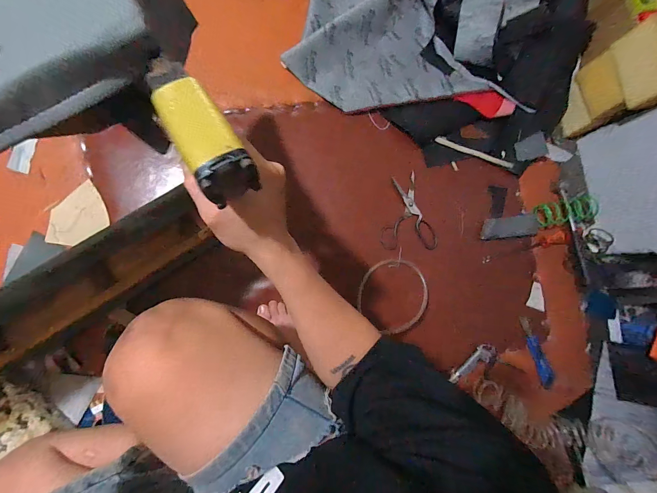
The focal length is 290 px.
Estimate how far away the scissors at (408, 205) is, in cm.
69.6
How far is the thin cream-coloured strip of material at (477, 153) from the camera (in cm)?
71.5
